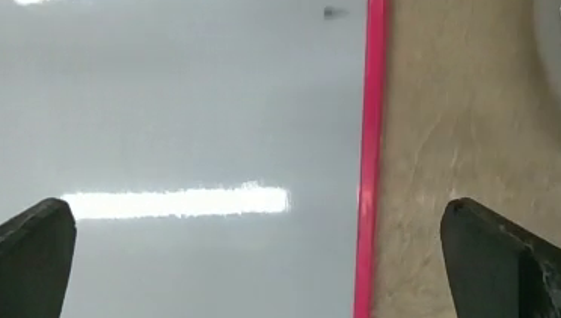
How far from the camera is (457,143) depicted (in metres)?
0.209

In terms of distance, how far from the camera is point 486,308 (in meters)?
0.123

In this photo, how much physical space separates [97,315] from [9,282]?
0.162m

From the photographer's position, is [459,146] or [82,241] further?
[82,241]

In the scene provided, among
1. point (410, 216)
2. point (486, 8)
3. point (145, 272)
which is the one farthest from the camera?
point (145, 272)

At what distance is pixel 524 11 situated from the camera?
0.626 feet

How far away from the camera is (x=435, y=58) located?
20.1cm

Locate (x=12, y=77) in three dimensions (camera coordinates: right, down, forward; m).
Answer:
(-0.097, -0.030, 0.234)

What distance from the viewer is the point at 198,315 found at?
25.1 cm

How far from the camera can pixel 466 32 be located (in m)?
0.196

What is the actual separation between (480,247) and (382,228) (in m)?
0.097

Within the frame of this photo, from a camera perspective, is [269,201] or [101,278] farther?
[101,278]

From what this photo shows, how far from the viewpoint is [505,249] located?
0.113 m

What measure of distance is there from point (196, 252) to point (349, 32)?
0.098m

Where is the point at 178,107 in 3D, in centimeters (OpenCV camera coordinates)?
(-3.5, -1.8, 22.4)

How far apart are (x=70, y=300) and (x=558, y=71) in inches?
7.80

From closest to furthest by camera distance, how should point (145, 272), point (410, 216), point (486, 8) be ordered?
point (486, 8)
point (410, 216)
point (145, 272)

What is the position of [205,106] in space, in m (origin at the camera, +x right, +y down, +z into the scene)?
(-0.025, -0.018, 0.222)

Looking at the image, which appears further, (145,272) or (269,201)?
(145,272)

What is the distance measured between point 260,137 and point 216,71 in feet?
0.087

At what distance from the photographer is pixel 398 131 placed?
211 millimetres

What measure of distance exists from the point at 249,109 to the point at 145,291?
86 millimetres

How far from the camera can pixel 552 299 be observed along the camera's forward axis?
96 millimetres
